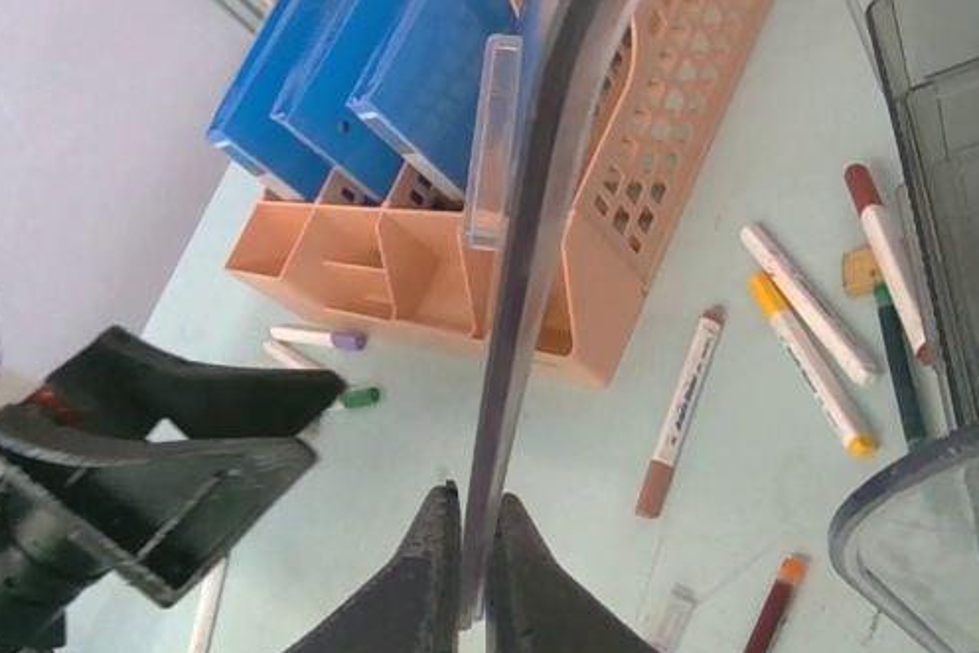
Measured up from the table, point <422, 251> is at 5.0 cm.
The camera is 40.5 cm above the table.
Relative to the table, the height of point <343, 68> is 14.9 cm.
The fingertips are 29.3 cm off the table.
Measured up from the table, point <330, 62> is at 16.1 cm.
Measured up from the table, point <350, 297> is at 4.0 cm.
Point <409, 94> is 14.3 cm above the table.
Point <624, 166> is 6.5 cm above the table.
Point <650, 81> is 7.2 cm above the table.
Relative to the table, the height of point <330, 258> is 6.5 cm.
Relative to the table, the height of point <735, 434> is 0.0 cm.
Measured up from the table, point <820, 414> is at 0.0 cm.
